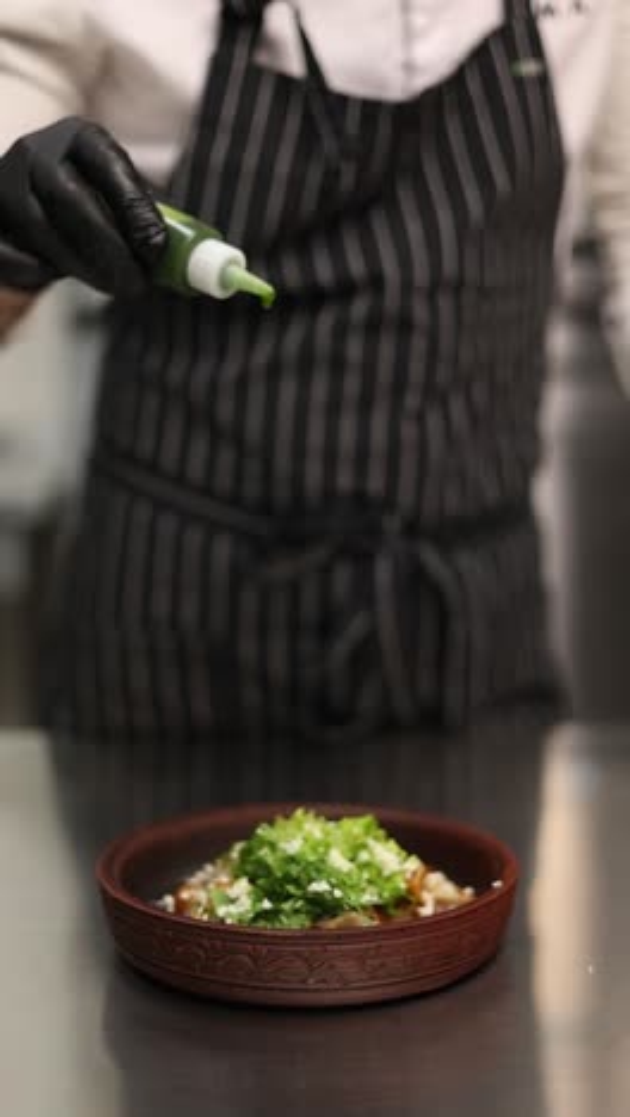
<question>Say which is nearer to the lens: the terracotta bowl at pixel (x=304, y=948) or the clay bowl rim at pixel (x=268, y=812). Answer in JSON.</question>
<answer>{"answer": "terracotta bowl"}</answer>
<question>Find the real distance, not the image one, between the green squeeze bottle at pixel (x=206, y=261) and the terracotta bowl at pixel (x=304, y=948). I need it in centimeters. Answer in JSON.</question>
<answer>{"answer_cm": 37}</answer>
<question>Checking: how far is the point at (x=366, y=356) from my camera right now (centimeters)? Answer in JSON.</question>
<answer>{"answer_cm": 185}</answer>
